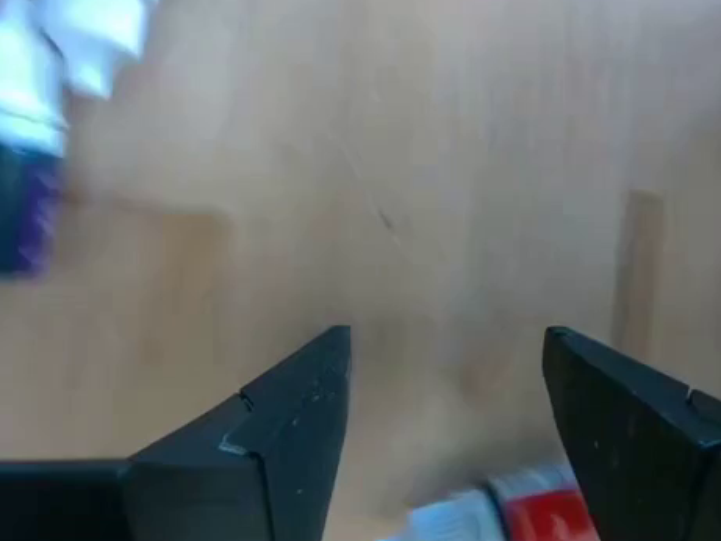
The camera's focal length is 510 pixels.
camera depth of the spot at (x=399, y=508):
11.5 centimeters
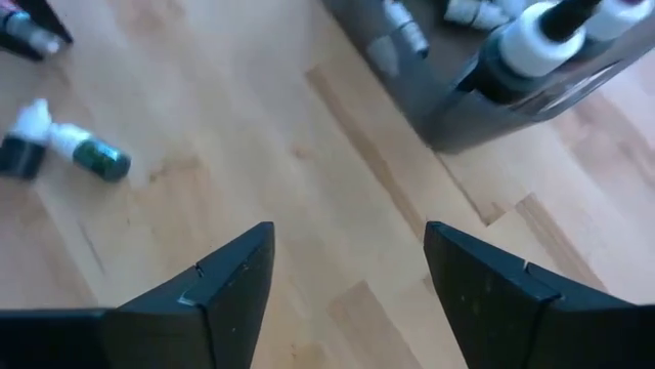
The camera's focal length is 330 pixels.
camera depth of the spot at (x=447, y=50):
24.2 centimeters
